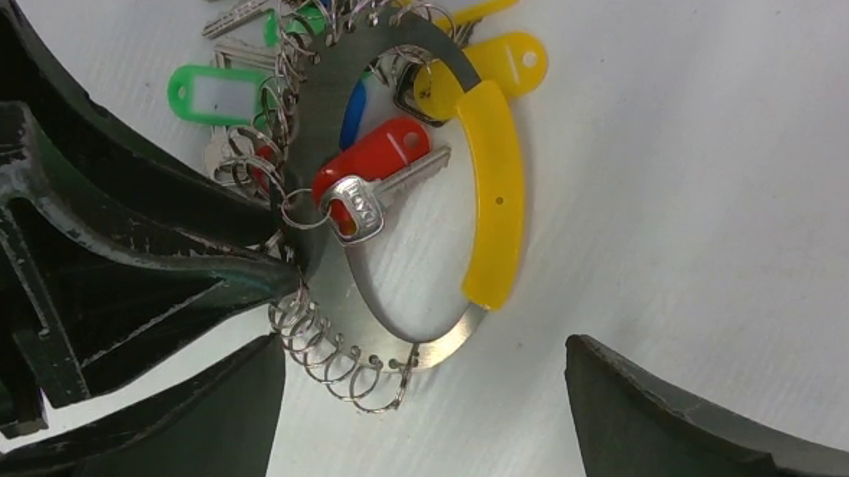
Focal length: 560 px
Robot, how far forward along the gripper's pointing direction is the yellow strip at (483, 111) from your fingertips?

About 8.9 cm.

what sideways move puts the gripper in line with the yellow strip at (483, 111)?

Right 2.1 cm.

